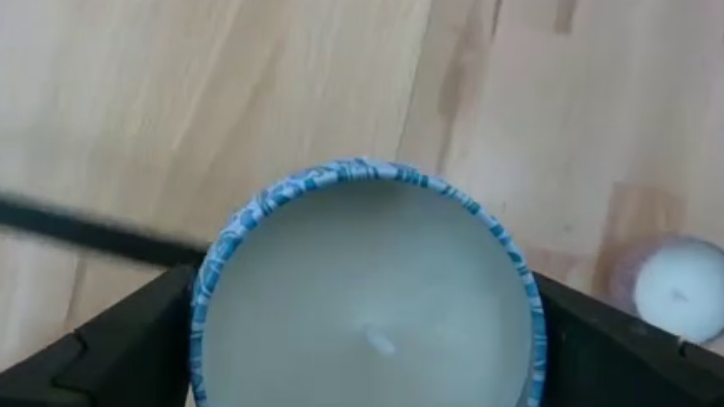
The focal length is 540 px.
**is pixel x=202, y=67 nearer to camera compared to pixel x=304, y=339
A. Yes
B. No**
B. No

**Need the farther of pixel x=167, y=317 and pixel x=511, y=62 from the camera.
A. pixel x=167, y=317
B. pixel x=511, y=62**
B. pixel x=511, y=62

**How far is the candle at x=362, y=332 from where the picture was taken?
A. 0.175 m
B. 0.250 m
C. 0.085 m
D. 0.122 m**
C. 0.085 m

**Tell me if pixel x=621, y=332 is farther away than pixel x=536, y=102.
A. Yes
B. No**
B. No

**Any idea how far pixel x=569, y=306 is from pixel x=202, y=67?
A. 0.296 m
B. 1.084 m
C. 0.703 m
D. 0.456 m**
A. 0.296 m

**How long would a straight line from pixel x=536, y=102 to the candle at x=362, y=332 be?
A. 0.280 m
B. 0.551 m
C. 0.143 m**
A. 0.280 m

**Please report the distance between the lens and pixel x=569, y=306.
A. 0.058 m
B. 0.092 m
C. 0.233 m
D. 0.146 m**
B. 0.092 m

